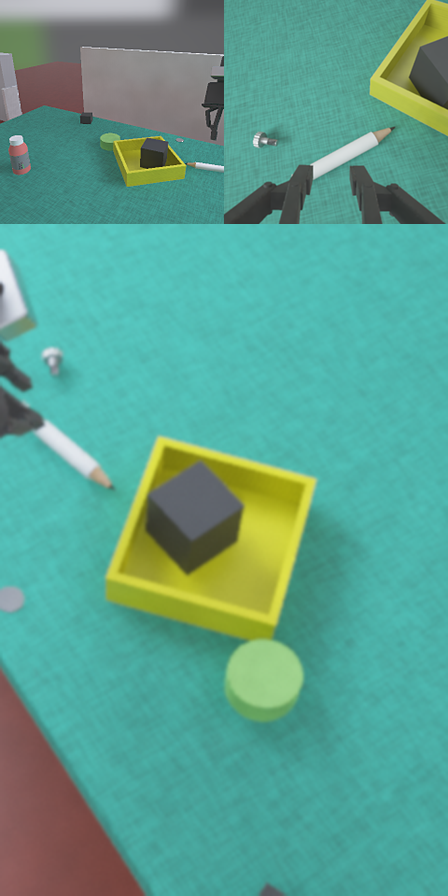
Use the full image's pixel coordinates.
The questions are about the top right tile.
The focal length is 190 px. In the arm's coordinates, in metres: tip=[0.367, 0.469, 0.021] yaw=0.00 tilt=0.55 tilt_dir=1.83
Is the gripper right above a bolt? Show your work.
Bolt: pixel (263, 140)
Where the gripper would land: (342, 179)
Gap right in the image ≈ -0.092 m
Gap up in the image ≈ 0.042 m
Image right, in the arm's axes = (cos(yaw), sin(yaw)) = (cos(0.00), sin(0.00)) = (1.000, 0.000)
Image up, in the arm's axes = (-sin(yaw), cos(yaw)) = (0.000, 1.000)
Move = gap right * image right + gap up * image up = -0.092 * (1.000, 0.000) + 0.042 * (0.000, 1.000) = (-0.092, 0.042) m
Target = tip + move = (0.367, 0.469) + (-0.092, 0.042) = (0.275, 0.511) m
Distance to move = sqrt((-0.092)^2 + 0.042^2) = 0.101 m
Lined up (within 0.02 m)? 0.101 >= 0.02, so no
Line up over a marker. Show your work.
Marker: pixel (349, 152)
Where the gripper would land: (342, 179)
Gap right in the image ≈ 0.009 m
Gap up in the image ≈ 0.026 m
Image right, in the arm's axes = (cos(yaw), sin(yaw)) = (cos(0.00), sin(0.00)) = (1.000, 0.000)
Image up, in the arm's axes = (-sin(yaw), cos(yaw)) = (0.000, 1.000)
Move = gap right * image right + gap up * image up = 0.009 * (1.000, 0.000) + 0.026 * (0.000, 1.000) = (0.009, 0.026) m
Target = tip + move = (0.367, 0.469) + (0.009, 0.026) = (0.376, 0.495) m
Distance to move = sqrt(0.009^2 + 0.026^2) = 0.028 m
Lined up before moving (within 0.02 m)? 0.028 >= 0.02, so no
